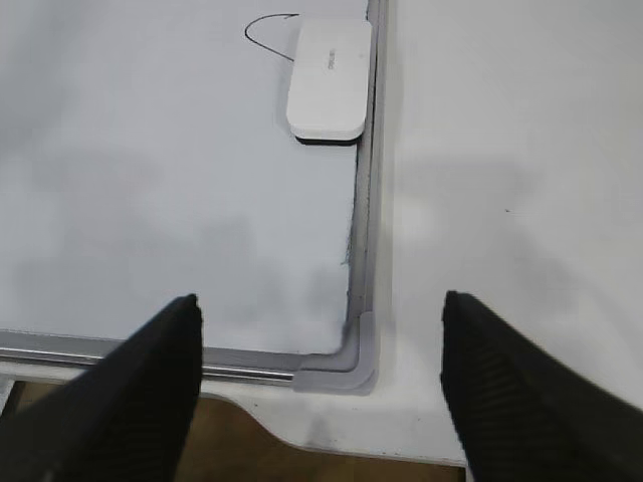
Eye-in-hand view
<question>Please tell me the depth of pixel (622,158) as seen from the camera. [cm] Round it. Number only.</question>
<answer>38</answer>
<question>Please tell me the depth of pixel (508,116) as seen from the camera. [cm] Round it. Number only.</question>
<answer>41</answer>
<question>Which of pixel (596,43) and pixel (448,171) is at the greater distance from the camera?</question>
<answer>pixel (596,43)</answer>
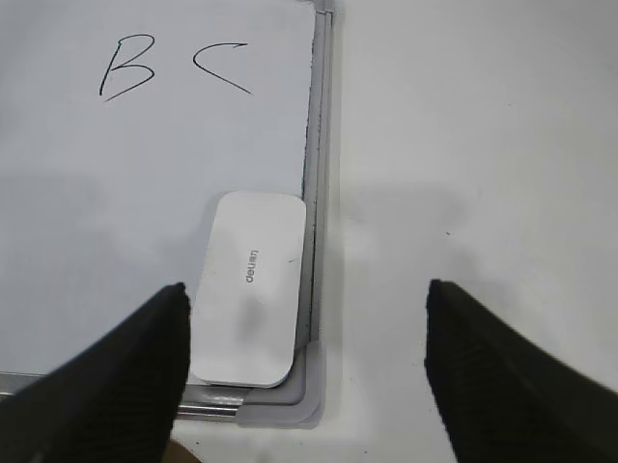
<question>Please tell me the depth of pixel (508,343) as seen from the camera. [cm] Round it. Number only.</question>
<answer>9</answer>
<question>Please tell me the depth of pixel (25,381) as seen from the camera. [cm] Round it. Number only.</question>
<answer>28</answer>
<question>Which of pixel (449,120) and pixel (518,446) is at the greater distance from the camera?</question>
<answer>pixel (449,120)</answer>
